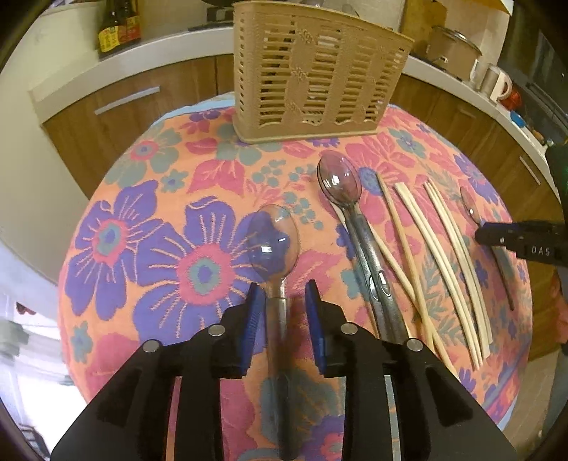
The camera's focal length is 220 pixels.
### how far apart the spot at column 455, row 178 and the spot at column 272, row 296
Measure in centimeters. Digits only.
30.1

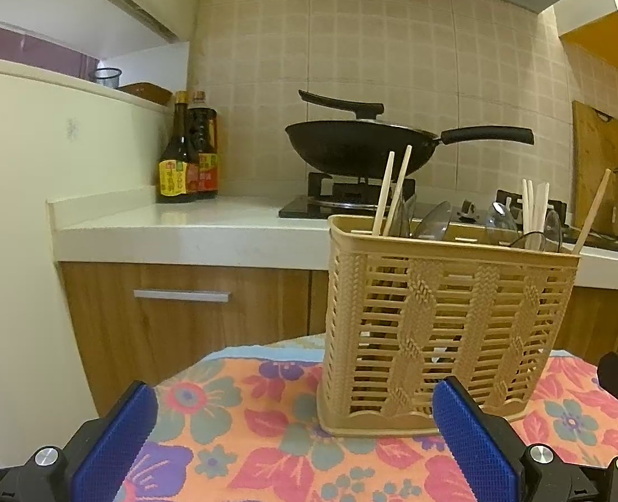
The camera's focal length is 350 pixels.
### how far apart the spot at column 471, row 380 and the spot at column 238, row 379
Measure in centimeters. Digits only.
19.4

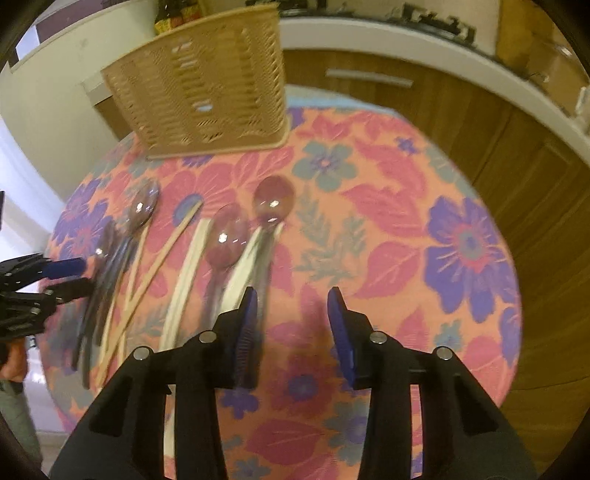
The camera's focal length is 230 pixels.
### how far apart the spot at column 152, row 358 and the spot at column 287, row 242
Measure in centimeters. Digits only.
12.4

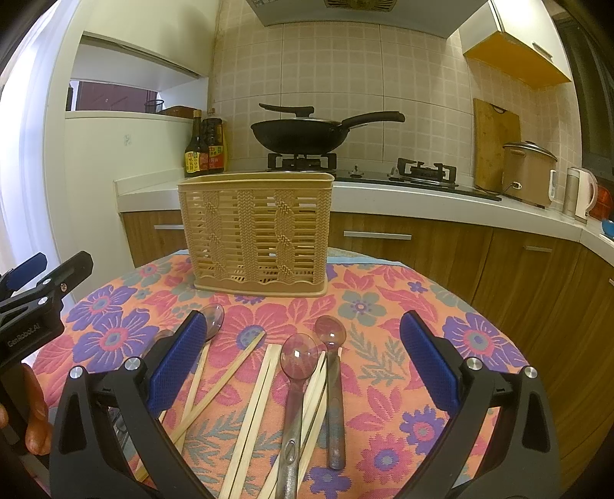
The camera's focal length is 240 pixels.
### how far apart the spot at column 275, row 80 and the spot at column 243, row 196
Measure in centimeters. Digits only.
94.7

